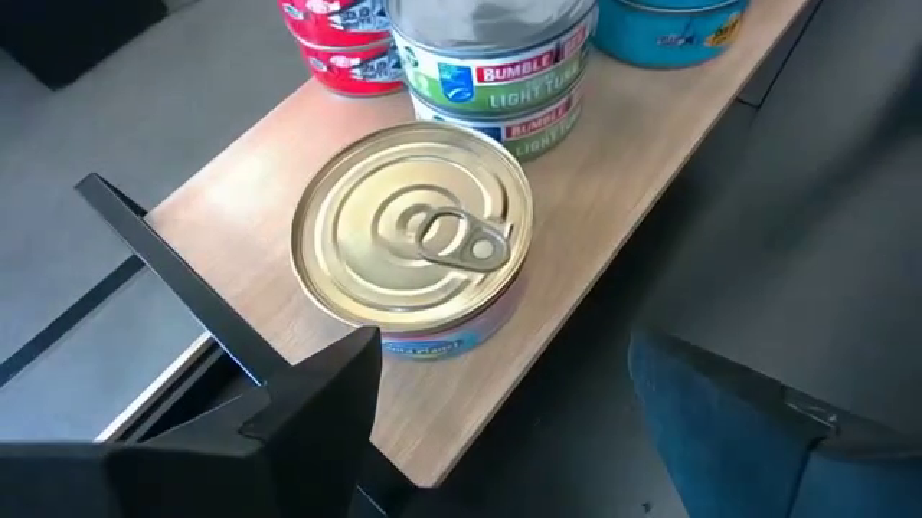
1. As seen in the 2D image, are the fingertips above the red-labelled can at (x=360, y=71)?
no
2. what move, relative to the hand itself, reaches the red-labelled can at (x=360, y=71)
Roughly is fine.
left 0.06 m, then up 0.07 m, then forward 0.16 m
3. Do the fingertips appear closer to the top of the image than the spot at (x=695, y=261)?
no
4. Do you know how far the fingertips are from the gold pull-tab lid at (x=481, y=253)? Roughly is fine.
0.05 m
